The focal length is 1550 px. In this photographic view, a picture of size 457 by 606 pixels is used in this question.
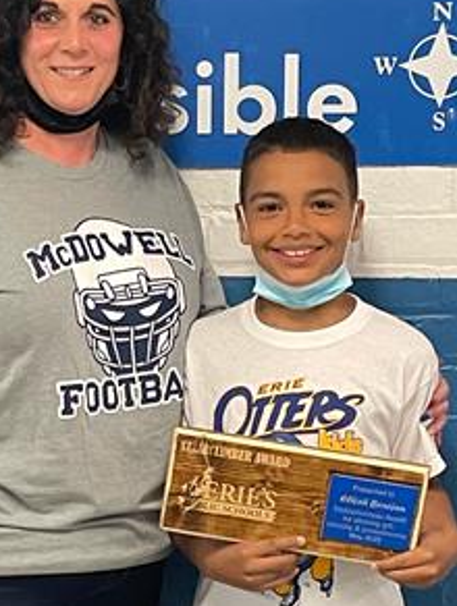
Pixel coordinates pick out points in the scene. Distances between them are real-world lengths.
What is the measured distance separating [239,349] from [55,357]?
0.86 ft

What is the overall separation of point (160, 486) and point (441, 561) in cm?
40

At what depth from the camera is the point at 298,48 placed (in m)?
2.42

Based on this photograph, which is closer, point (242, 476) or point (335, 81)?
point (242, 476)

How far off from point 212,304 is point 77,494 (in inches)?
15.1

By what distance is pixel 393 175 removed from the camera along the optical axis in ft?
8.01

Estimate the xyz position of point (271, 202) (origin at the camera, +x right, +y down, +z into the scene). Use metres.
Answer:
(0.06, -0.14, 2.16)

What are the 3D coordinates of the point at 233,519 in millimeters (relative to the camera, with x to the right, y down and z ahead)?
(7, 289, 2063)

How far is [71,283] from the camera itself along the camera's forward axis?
209cm

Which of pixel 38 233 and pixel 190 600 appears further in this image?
pixel 190 600

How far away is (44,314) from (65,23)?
1.31 ft

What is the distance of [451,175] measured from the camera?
2.44m

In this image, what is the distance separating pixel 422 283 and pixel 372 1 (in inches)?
17.2

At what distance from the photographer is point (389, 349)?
2157 mm

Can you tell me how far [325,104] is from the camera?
2.42 meters

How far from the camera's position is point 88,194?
7.04 ft

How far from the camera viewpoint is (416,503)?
204 centimetres

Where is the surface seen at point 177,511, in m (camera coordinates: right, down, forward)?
(-0.07, 0.28, 2.07)

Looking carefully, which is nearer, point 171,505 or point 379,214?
point 171,505

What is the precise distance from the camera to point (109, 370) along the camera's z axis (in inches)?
83.3

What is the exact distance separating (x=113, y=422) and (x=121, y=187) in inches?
13.2
